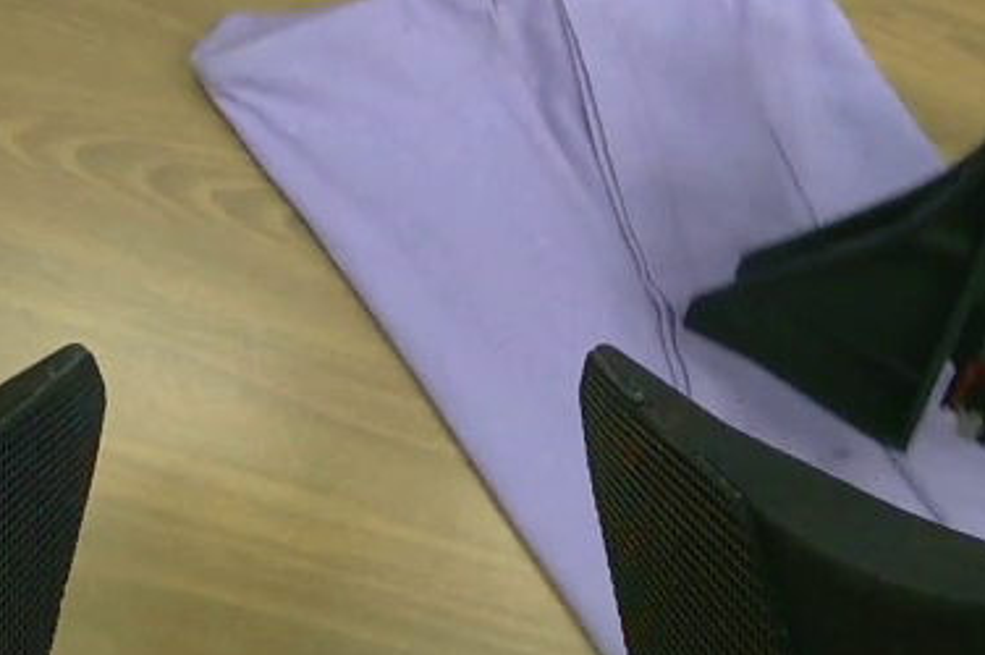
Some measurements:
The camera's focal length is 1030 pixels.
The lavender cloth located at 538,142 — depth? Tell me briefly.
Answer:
It's about 389 mm away.
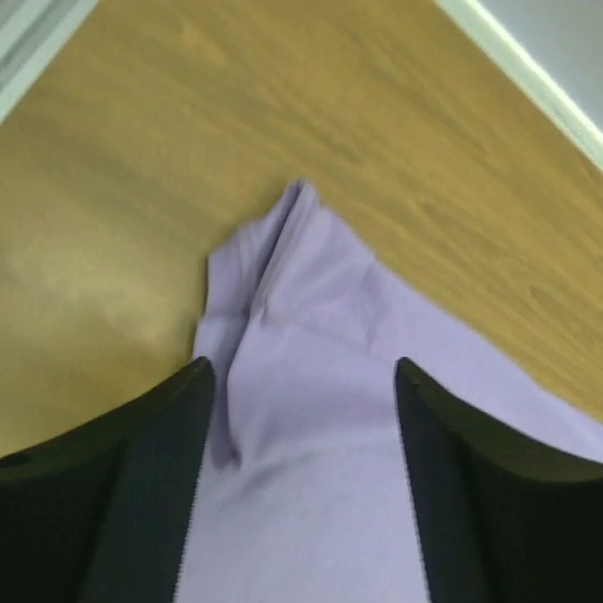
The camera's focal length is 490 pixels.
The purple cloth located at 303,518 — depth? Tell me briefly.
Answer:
It's about 301 mm away.
